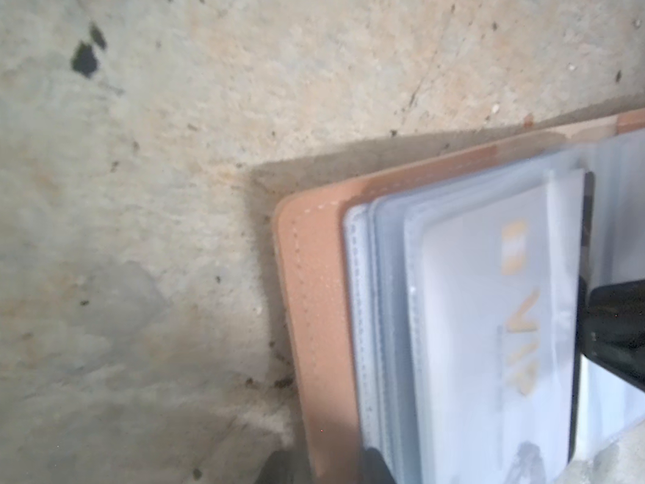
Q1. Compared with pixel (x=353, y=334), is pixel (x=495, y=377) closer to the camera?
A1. no

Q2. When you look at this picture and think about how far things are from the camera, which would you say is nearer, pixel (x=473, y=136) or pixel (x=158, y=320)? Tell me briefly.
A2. Between pixel (x=473, y=136) and pixel (x=158, y=320), the one more in the foreground is pixel (x=158, y=320).

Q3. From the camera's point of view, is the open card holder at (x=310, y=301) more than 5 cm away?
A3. yes

